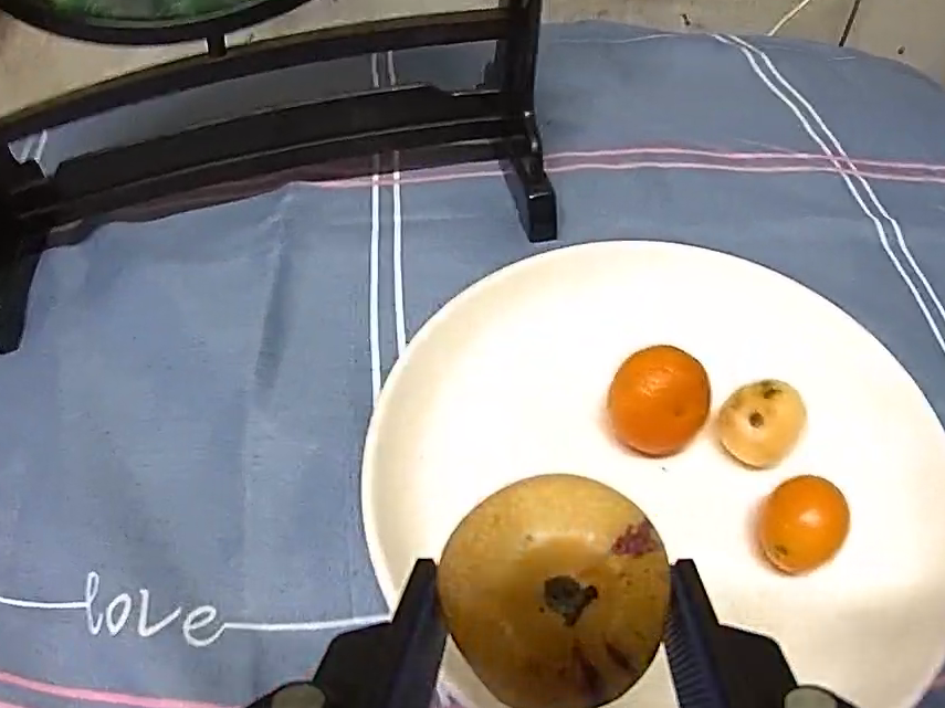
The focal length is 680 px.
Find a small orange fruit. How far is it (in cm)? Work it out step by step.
Location: (659, 395)
Endpoints: (634, 450), (683, 351)
Size in pixels = √((683 − 634)² + (450 − 351)²) = 110 px
Physical size ≈ 4.5 cm
Depth = focal length × physical size ÷ size in pixels = 680 × 4.5 ÷ 110 = 27.8 cm
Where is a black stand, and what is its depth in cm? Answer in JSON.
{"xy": [20, 207], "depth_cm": 31.9}
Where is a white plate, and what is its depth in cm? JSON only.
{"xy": [493, 395], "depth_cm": 29.5}
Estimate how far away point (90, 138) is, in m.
0.420
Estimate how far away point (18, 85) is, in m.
0.776
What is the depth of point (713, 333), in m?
0.326
